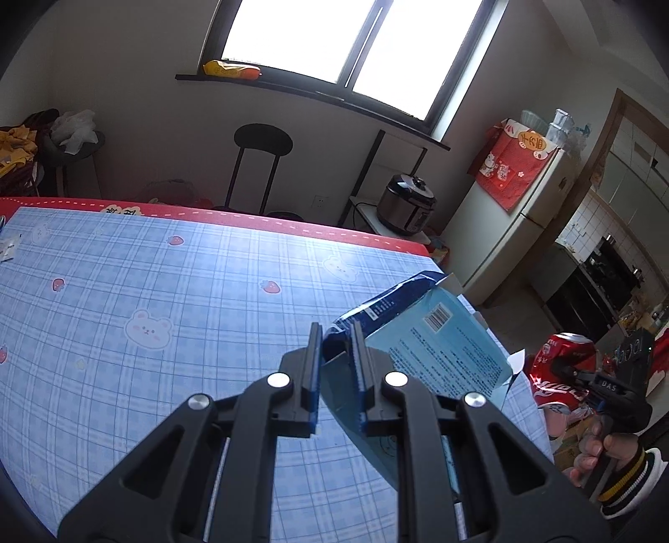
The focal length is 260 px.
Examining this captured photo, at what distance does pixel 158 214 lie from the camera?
1.282 ft

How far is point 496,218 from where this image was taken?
138.2 cm

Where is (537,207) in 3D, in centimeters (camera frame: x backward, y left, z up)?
(-118.5, -124.8, 37.2)

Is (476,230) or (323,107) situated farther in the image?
(476,230)

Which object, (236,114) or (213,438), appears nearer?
(213,438)

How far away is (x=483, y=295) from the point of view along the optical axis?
1.787 metres

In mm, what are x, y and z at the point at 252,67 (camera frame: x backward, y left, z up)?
(-791, 344, 843)

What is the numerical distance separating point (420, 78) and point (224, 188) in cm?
131.1

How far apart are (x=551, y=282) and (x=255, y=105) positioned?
3518mm

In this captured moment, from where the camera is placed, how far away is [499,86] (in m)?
1.126

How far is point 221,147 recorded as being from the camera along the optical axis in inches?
39.69

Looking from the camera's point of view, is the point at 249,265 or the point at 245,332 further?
the point at 249,265

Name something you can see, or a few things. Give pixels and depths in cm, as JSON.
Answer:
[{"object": "tablecloth", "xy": [167, 293], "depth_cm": 29.5}]

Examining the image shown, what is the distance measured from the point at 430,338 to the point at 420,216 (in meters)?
1.173

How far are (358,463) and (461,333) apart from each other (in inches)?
7.55

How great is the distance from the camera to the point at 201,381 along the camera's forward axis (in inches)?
9.28

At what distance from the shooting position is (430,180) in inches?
62.28

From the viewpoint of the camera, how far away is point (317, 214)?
1530 millimetres
